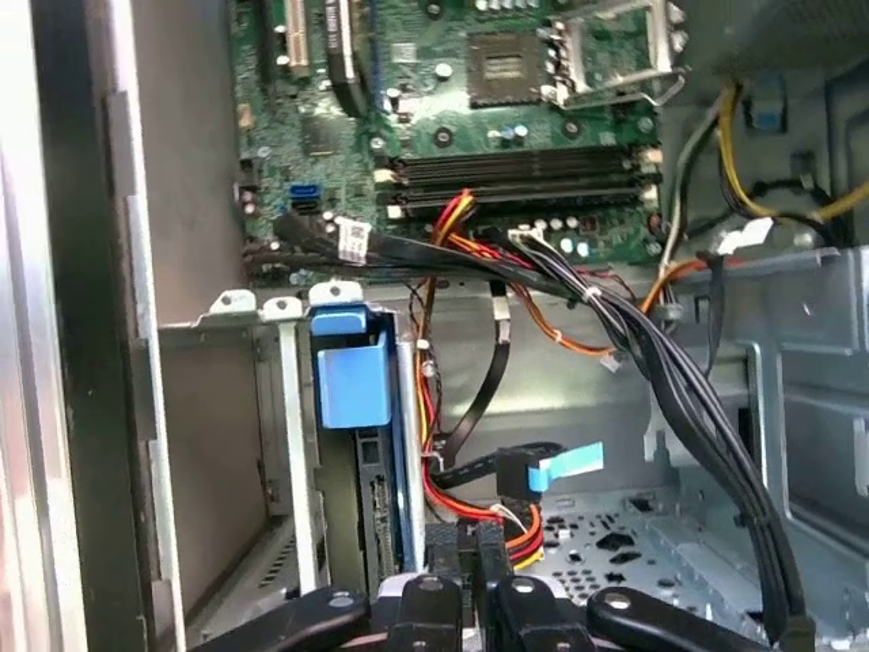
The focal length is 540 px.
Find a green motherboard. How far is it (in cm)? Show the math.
Pixel: (459, 88)
Endpoints: (239, 132), (656, 132)
Size in the image = 656 − 239 = 417 px
Physical size ≈ 24.2 cm
Distance = focal length × physical size ÷ size in the image = 540 × 24.2 ÷ 417 = 31.3 cm
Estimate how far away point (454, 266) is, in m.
0.249
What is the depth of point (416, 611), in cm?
9.8
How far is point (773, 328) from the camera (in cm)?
21.7
